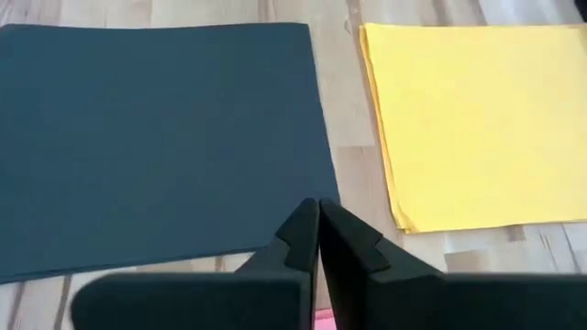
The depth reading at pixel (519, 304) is 3.5 cm.
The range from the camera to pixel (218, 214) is 25.2 cm.
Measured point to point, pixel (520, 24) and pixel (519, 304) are 46.5 cm apart.
